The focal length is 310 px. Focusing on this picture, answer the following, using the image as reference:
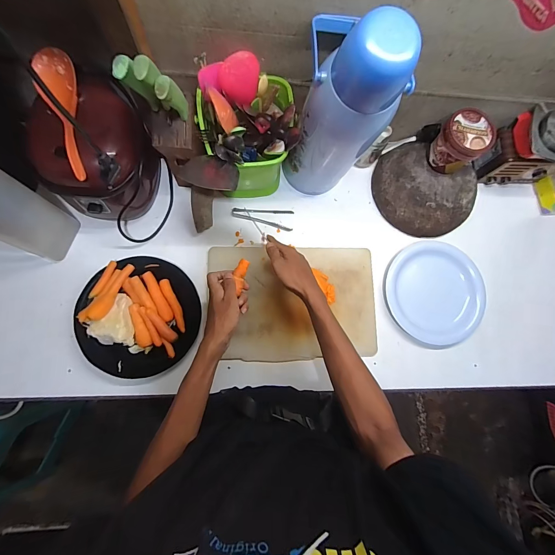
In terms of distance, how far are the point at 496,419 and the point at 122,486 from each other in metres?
1.93

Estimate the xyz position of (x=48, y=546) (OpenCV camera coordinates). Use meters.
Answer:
(-1.113, 1.308, 1.513)

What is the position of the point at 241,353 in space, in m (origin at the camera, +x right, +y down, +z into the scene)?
(-0.073, 0.153, 0.627)

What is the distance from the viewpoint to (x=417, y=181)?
2.175 ft

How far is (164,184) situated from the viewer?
0.67 m

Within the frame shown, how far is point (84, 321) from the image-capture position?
57.0cm

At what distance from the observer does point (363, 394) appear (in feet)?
1.50

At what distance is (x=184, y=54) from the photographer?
51.0 cm

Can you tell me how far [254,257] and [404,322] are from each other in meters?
0.35

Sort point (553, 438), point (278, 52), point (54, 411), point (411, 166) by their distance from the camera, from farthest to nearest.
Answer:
point (553, 438) → point (54, 411) → point (411, 166) → point (278, 52)

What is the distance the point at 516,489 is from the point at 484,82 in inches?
69.81

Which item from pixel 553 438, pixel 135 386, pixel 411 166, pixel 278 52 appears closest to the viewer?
pixel 278 52

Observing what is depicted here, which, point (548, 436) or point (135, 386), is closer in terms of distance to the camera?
point (135, 386)

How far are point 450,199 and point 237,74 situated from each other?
491 mm

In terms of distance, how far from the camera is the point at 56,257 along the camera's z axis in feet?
2.04

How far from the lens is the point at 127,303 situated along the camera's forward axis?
1.922ft

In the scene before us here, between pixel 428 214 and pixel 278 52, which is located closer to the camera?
pixel 278 52

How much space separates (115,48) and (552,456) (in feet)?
6.88

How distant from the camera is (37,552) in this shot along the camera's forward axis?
147.1 centimetres

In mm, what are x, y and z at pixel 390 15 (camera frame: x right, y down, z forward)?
(117, -272, 323)

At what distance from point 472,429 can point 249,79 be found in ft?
6.00

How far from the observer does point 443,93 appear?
1.935ft
